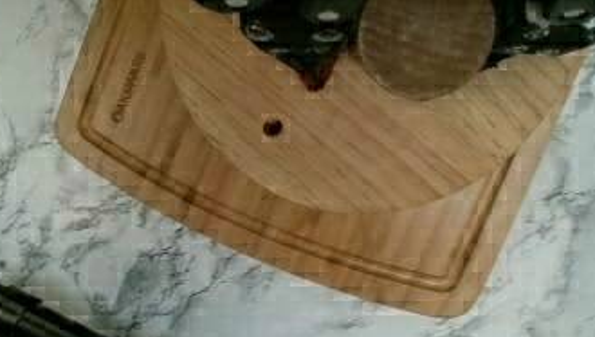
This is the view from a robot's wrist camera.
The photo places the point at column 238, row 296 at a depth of 374 millimetres.
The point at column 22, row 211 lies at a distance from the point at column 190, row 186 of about 134 millimetres.
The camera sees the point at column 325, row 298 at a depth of 368 millimetres.
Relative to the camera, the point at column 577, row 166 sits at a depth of 351 millimetres.
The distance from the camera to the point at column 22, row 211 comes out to 394 millimetres.
